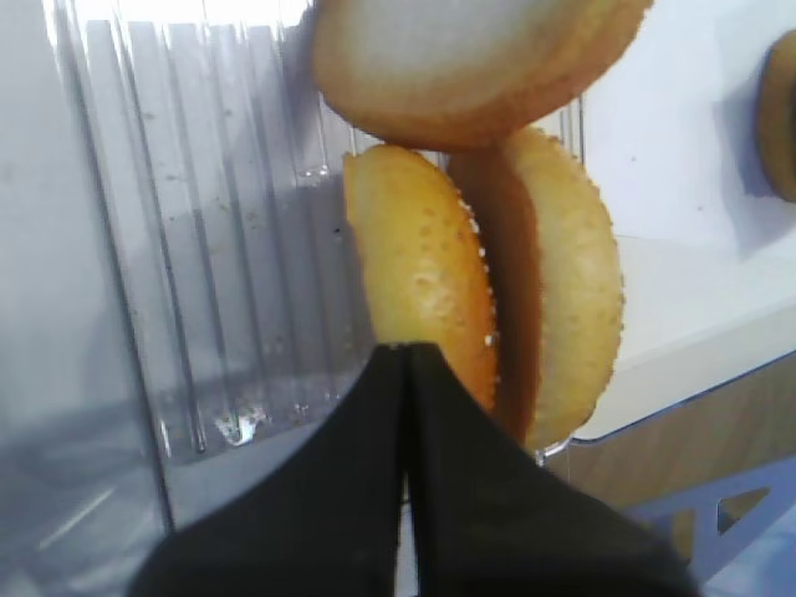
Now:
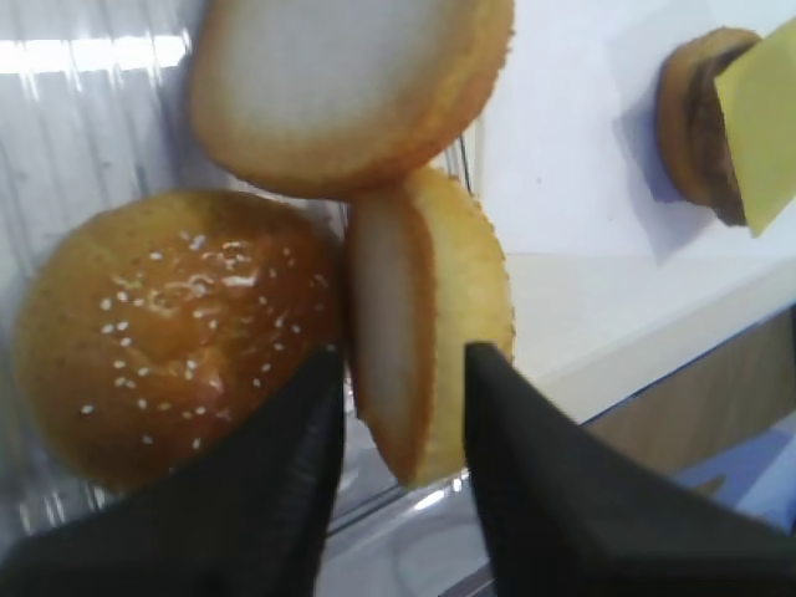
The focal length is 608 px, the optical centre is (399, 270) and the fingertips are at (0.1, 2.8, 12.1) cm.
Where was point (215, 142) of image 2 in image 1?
[336, 85]
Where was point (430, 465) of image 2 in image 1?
[538, 433]
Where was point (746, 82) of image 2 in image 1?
out of view
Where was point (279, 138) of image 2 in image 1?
[399, 79]
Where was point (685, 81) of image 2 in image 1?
[792, 71]
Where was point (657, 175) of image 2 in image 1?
[751, 167]
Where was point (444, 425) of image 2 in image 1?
[553, 395]
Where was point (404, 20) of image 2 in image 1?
out of view
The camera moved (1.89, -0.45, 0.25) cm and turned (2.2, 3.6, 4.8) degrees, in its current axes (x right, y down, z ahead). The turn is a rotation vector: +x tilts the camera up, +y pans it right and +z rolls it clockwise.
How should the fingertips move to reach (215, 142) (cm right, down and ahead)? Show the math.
Same point in image 1: (336, 85)
Lens distortion: small
Corrected for the turn = (336, 85) rotated by (-2.2, -3.6, -4.8) degrees = (284, 116)
Shift in x = 284 − 215 = 69 px
Pixels from centre = 284 − 399 = -115 px
Depth = (focal length × move right − pixels from centre × move ahead) / shift = (608 × 1.89 − (-115) × 0.25) / 69 = (1149.12 − (-28.75)) / 69 = 1177.87 / 69 = 17.1 cm
Right of the camera = (x − centre x) × depth / focal length = (215 − 399) × 17.1 / 608 = -5.2 cm
Down from the camera = (y − centre y) × depth / focal length = (142 − 270) × 17.1 / 608 = -3.6 cm
Offset = (right, down, depth) − fingertips = (-5.2, -3.6, 17.1) − (0.1, 2.8, 12.1) = (-5.3, -6.4, 5.0) cm
Would closing now pinch that exact spot? no
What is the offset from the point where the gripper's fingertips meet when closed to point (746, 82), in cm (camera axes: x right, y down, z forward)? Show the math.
Same point in image 1: out of view, so can't triangulate
Depth ≈ 28.6 cm
Right of the camera ≈ 16.2 cm
Down from the camera ≈ -8.7 cm
Offset = (right, down, depth) − fingertips = (16.2, -8.7, 28.6) − (0.1, 2.8, 12.1) = (16.1, -11.5, 16.5) cm
Would closing now pinch that exact spot? no
